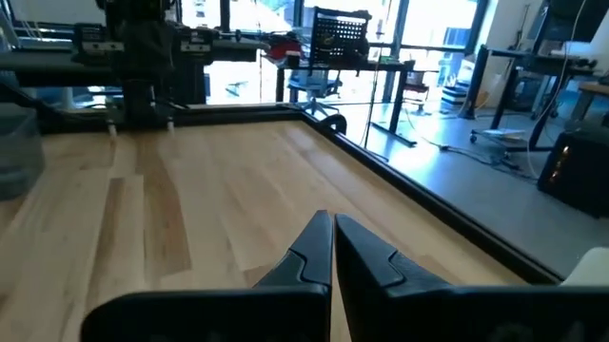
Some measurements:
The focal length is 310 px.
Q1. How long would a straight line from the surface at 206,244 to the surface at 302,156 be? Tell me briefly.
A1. Best guess: 11.5 in.

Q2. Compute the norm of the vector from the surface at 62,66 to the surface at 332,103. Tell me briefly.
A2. approx 133.0 in

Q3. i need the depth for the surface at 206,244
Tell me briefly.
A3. Approximately 13.5 in.

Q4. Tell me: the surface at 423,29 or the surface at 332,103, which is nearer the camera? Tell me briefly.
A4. It looks like the surface at 332,103 is nearer.

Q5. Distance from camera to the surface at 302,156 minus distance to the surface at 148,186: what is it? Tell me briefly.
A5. 5.9 in more distance.

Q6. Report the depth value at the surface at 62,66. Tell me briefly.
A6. 33.4 in, roughly.

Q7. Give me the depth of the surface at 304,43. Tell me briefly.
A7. About 102.5 in.

